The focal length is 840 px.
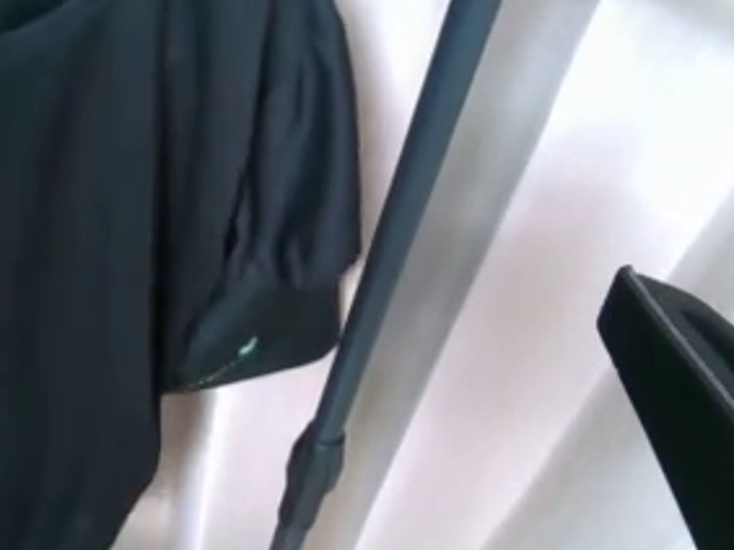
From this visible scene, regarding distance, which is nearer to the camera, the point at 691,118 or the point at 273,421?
the point at 691,118

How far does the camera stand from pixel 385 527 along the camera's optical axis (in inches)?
34.72

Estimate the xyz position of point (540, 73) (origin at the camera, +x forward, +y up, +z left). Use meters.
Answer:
(0.527, 0.117, -0.099)

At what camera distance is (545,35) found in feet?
1.683

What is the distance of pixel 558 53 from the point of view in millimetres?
515

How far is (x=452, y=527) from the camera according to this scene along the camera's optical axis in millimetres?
849

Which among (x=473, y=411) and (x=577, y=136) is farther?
(x=473, y=411)

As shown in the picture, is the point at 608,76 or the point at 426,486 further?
the point at 426,486

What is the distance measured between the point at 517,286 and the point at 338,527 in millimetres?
394

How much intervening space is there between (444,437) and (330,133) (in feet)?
1.049

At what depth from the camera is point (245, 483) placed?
916 mm

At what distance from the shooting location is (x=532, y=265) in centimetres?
61.6

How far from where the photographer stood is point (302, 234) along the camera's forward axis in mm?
610

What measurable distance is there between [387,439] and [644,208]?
33.6 centimetres

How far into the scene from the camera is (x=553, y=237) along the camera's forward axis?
0.596 metres

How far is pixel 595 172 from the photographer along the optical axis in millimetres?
553

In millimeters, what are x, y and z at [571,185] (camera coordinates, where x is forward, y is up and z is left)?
(564, 55, -126)

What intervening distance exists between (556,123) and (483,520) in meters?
0.436

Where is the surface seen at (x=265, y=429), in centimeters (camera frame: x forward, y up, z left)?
(84.2, -15.8, 10.4)

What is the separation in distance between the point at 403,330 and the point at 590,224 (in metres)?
0.177

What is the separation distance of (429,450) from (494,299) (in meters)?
0.202
